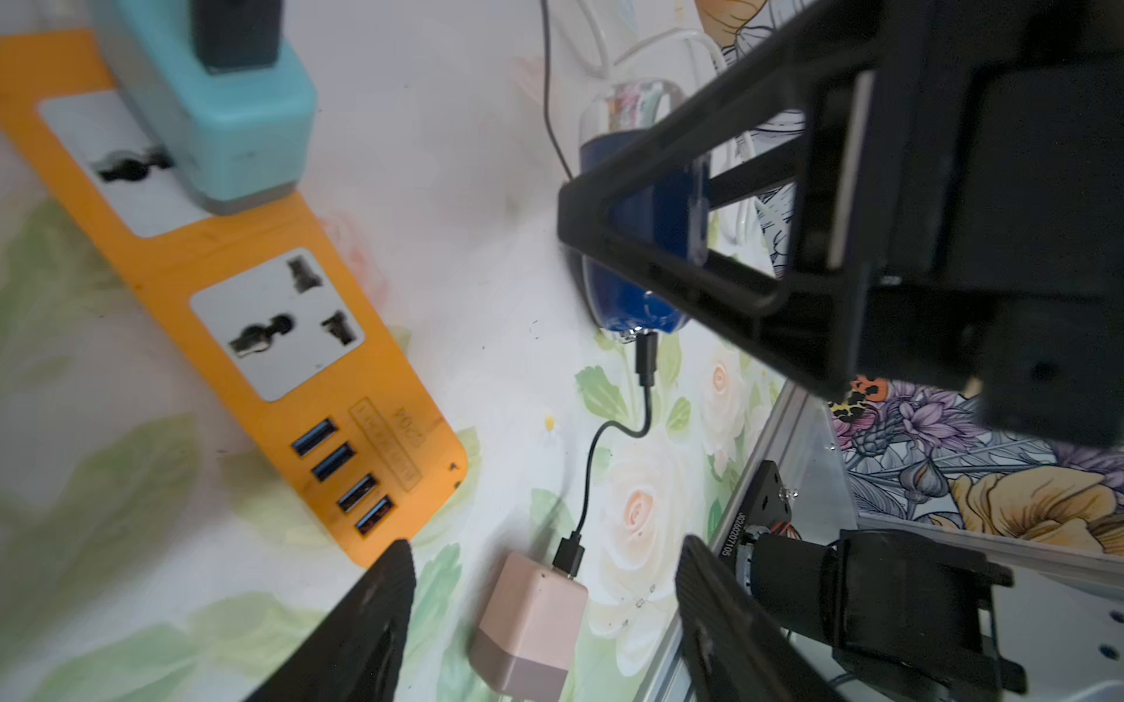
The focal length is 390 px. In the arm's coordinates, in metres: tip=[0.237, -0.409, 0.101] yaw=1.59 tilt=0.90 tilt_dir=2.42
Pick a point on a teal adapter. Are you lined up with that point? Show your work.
Teal adapter: pixel (228, 120)
Spot straight below the gripper: (436, 508)
Error right in the picture ≈ -0.068 m
Error up in the picture ≈ 0.087 m
Picture right, in the arm's axes = (cos(yaw), sin(yaw)) = (cos(1.59), sin(1.59)) = (-0.019, 1.000)
Picture up, in the arm's axes = (-sin(yaw), cos(yaw)) = (-1.000, -0.019)
Move = error right × picture right + error up × picture up = -0.068 × (-0.019, 1.000) + 0.087 × (-1.000, -0.019) = (-0.086, -0.070) m
Target = tip + move = (0.237, -0.409) + (-0.086, -0.070) = (0.151, -0.479) m
Distance to move = √((-0.086)² + (-0.070)²) = 0.111 m
Lined up (within 0.02 m)? 0.111 ≥ 0.02, so no
